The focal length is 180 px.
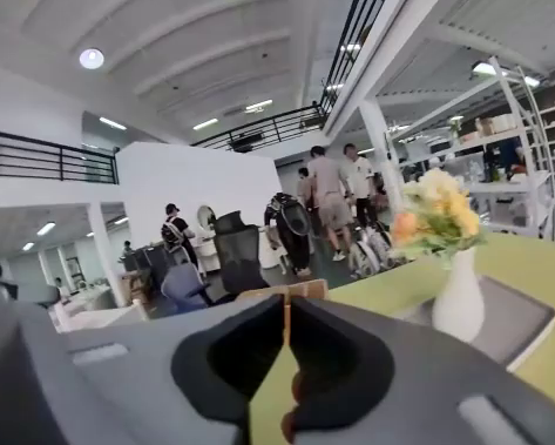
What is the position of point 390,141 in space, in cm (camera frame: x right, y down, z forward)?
(175.2, -124.6, 231.2)

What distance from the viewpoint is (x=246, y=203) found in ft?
11.44

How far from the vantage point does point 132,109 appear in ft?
13.43

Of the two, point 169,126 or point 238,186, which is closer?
point 238,186

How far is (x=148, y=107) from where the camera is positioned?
15.642ft

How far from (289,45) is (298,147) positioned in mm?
3550

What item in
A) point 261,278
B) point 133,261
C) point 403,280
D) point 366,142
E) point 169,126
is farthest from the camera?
point 169,126

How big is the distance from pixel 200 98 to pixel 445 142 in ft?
23.86

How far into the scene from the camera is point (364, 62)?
1.72m

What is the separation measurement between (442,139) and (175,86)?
702.0cm

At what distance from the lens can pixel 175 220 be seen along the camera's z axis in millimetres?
2816

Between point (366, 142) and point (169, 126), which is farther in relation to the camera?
point (169, 126)

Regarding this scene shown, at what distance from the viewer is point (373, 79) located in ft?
6.01

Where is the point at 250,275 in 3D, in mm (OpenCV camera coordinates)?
(-226, 443, 1465)

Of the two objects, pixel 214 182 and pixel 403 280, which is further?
pixel 214 182

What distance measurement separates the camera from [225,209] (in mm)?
3509

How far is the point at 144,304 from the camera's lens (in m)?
2.87

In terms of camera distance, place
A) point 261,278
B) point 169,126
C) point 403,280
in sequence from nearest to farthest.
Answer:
point 403,280 < point 261,278 < point 169,126

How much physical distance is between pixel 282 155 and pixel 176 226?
3.14 meters

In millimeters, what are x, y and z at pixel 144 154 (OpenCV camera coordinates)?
(-3011, -1483, 3351)

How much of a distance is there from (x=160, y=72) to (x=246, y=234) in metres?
5.93

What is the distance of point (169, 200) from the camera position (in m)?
3.47

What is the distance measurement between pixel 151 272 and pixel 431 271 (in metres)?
4.19
